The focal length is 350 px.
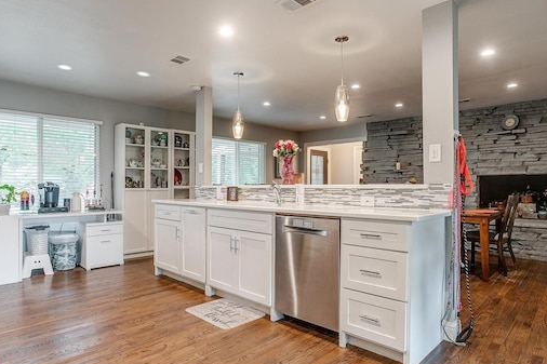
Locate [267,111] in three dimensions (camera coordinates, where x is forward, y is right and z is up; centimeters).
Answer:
(663, -11, 133)

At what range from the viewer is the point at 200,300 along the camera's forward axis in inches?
132

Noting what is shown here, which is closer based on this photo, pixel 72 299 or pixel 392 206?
pixel 392 206

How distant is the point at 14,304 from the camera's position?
3.25 metres

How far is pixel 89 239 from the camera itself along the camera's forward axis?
4613 mm

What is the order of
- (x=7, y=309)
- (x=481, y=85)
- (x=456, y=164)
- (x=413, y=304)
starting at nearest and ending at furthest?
(x=413, y=304), (x=456, y=164), (x=7, y=309), (x=481, y=85)

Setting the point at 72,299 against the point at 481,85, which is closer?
the point at 72,299

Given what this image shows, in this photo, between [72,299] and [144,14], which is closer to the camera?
[144,14]

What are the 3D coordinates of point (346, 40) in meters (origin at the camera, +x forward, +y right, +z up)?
(3.27, 0.68, 1.32)

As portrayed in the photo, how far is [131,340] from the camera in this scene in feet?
8.16

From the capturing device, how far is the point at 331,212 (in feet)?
8.13

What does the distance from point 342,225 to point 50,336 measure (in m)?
2.30

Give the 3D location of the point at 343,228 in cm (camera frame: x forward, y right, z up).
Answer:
(238, 48, -32)

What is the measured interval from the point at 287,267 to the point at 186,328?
0.92 metres

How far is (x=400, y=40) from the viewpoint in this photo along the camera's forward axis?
3266 millimetres

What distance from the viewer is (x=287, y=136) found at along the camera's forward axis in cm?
879

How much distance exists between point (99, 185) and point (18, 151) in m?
1.11

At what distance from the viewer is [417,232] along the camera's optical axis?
215cm

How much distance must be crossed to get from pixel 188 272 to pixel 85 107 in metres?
3.21

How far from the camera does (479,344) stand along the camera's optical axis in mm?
2502

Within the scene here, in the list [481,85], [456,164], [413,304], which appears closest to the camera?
[413,304]

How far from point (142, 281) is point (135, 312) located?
1.06 m

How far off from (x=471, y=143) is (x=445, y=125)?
4280mm
